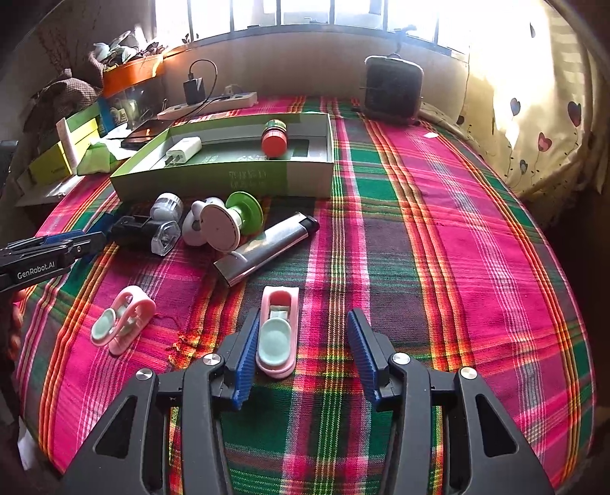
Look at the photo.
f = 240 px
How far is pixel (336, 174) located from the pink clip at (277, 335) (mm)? The distance is about 175 millimeters.
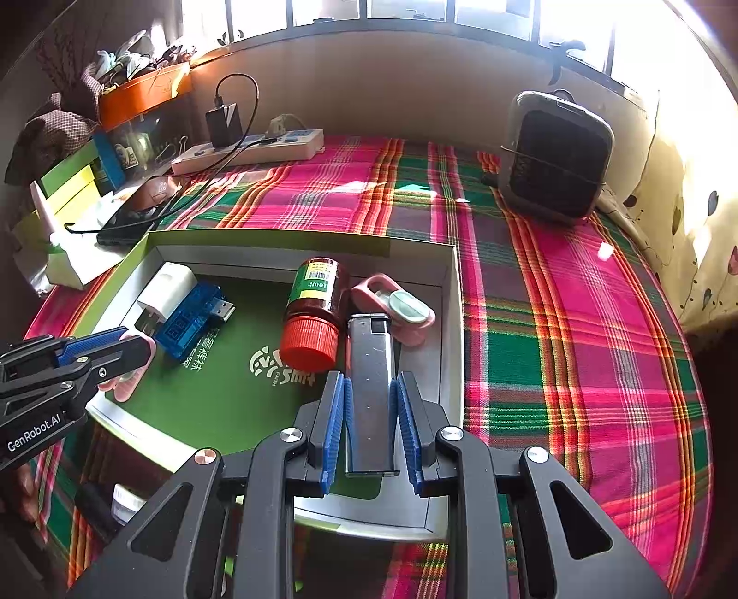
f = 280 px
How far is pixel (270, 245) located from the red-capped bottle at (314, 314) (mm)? The distance is about 72 millimeters.
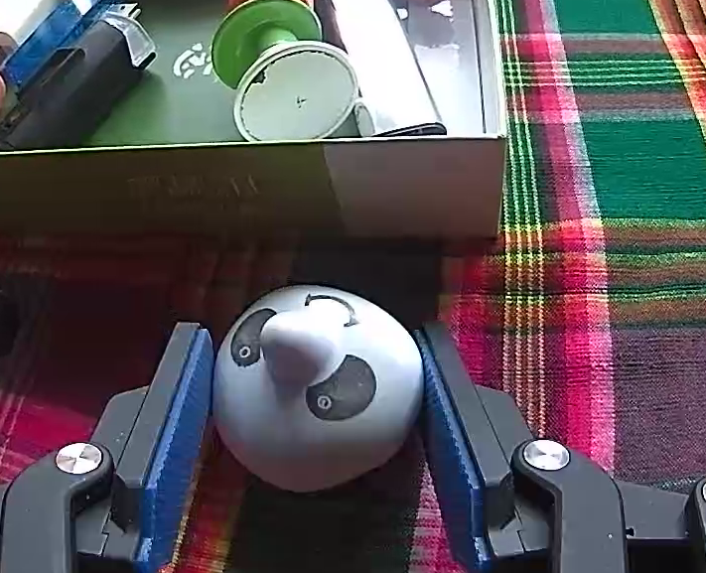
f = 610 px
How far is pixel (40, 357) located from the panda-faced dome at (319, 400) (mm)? The distance is about 86 millimeters.
